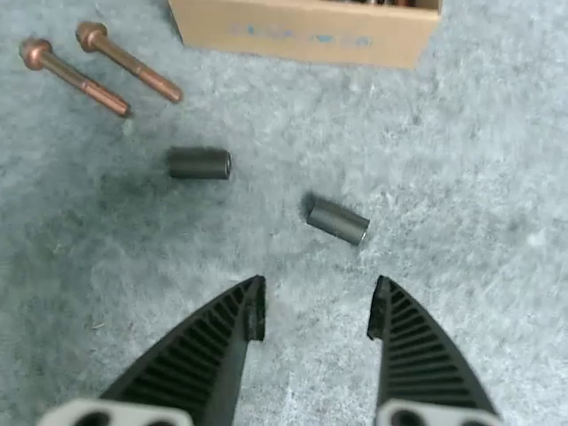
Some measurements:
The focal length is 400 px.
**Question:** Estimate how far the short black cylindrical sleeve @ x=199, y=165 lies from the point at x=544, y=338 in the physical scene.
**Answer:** 8.9 inches.

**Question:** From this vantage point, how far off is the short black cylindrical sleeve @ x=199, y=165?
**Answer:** 9.3 inches.

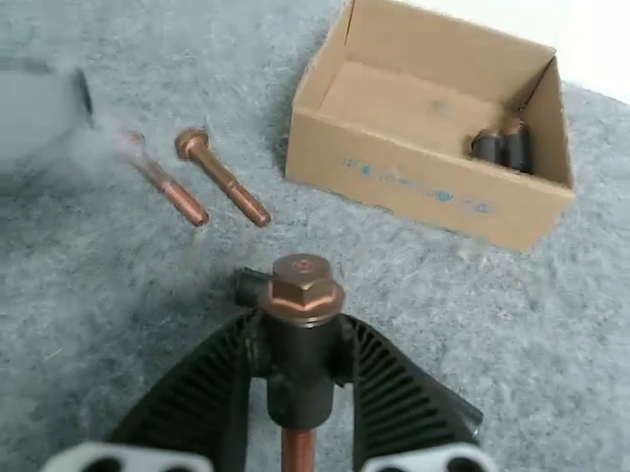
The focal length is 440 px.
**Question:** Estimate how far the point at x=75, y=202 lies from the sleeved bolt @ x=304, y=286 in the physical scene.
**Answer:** 7.5 inches.

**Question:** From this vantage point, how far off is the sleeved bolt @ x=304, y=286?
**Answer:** 3.8 inches.

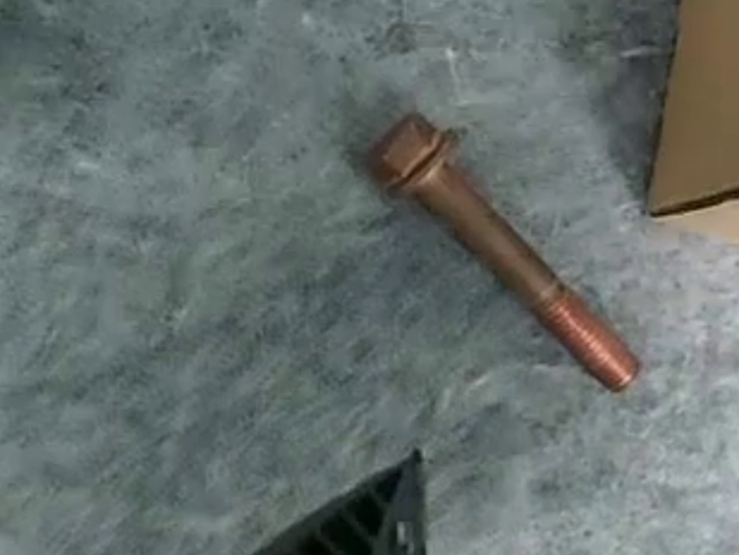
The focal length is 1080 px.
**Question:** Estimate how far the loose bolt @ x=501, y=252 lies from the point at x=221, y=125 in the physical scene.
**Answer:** 2.4 inches.

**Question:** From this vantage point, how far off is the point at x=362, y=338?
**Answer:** 8.8 inches.

